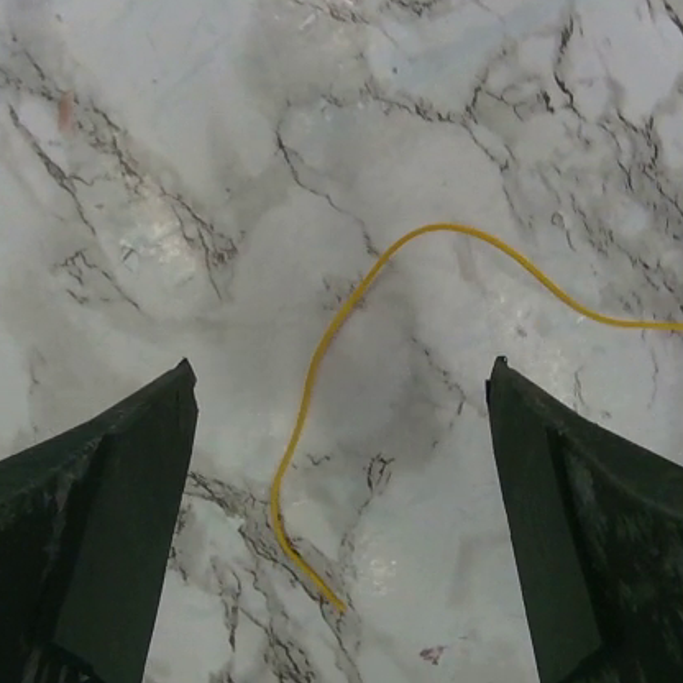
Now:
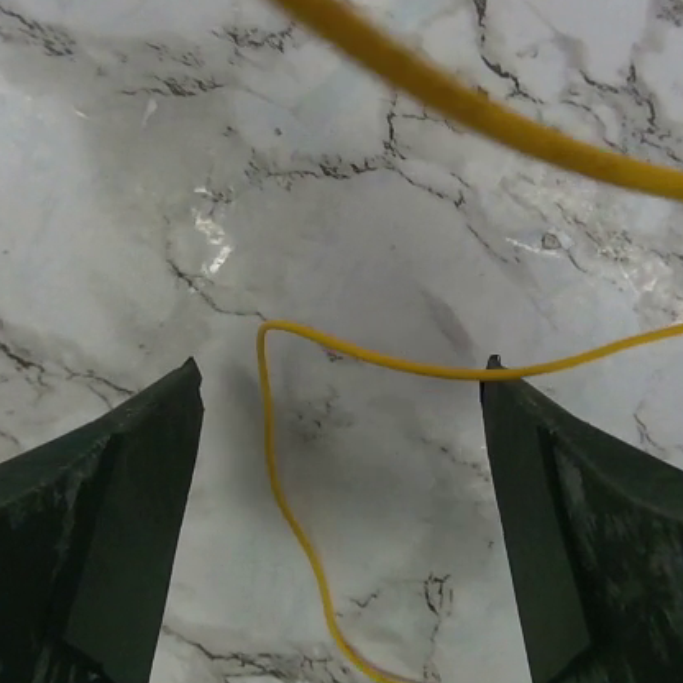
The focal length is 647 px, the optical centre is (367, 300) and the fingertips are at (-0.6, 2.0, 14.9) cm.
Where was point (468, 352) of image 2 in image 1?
[471, 282]
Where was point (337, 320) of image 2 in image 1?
[384, 222]
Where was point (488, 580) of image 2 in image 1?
[422, 473]
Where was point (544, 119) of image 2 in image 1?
[582, 131]
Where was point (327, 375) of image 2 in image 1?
[360, 262]
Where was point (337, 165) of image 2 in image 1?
[428, 109]
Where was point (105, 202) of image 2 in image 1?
[247, 73]
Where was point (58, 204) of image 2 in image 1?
[211, 61]
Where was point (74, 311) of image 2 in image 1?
[187, 145]
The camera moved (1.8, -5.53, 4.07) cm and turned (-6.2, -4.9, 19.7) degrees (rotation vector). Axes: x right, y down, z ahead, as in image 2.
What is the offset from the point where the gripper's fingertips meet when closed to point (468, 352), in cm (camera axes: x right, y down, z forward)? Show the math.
In image 1: (471, 282)
Lens distortion: small
Corrected for the turn = (471, 282) rotated by (6.2, 4.9, -19.7) degrees = (504, 167)
Shift in y = 167 − 352 = -185 px
Pixels from centre = 167 − 300 = -133 px
Depth = (focal length × move down − pixels from centre × move ahead) / shift = (647 × (-5.53) − (-133) × 4.07) / (-185) = (-3577.91 − (-541.31)) / (-185) = -3036.6 / (-185) = 16.4 cm
Right of the camera = (x − centre x) × depth / focal length = (468 − 367) × 16.4 / 647 = 2.6 cm
Down from the camera = (y − centre y) × depth / focal length = (352 − 300) × 16.4 / 647 = 1.3 cm
Offset = (right, down, depth) − fingertips = (2.6, 1.3, 16.4) − (-0.6, 2.0, 14.9) = (3.2, -0.7, 1.5) cm
Between the fingers? maybe
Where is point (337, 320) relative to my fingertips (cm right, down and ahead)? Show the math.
In image 1: (384, 222)
Lens distortion: small
Corrected for the turn = (384, 222) rotated by (6.2, 4.9, -19.7) degrees = (399, 140)
Shift in y = 140 − 320 = -180 px
Pixels from centre = 140 − 300 = -160 px
Depth = (focal length × move down − pixels from centre × move ahead) / shift = (647 × (-5.53) − (-160) × 4.07) / (-180) = (-3577.91 − (-651.2)) / (-180) = -2926.71 / (-180) = 16.3 cm
Right of the camera = (x − centre x) × depth / focal length = (337 − 367) × 16.3 / 647 = -0.8 cm
Down from the camera = (y − centre y) × depth / focal length = (320 − 300) × 16.3 / 647 = 0.5 cm
Offset = (right, down, depth) − fingertips = (-0.8, 0.5, 16.3) − (-0.6, 2.0, 14.9) = (-0.2, -1.5, 1.4) cm
Between the fingers? no
